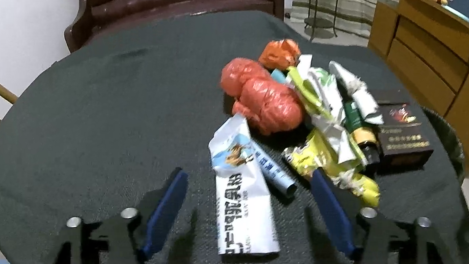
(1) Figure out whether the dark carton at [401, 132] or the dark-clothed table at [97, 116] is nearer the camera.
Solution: The nearer one is the dark carton.
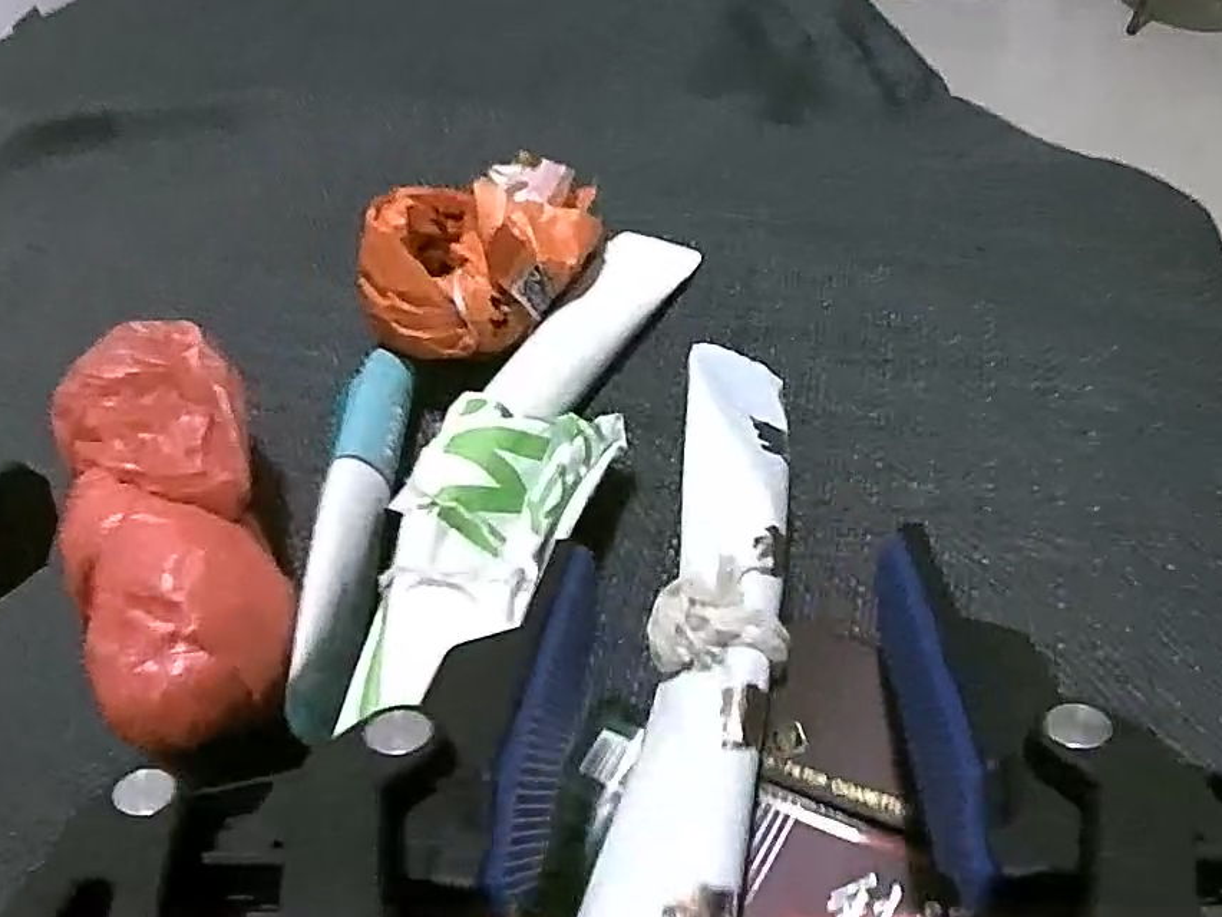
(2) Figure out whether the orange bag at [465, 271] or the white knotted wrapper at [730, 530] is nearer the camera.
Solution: The nearer one is the white knotted wrapper.
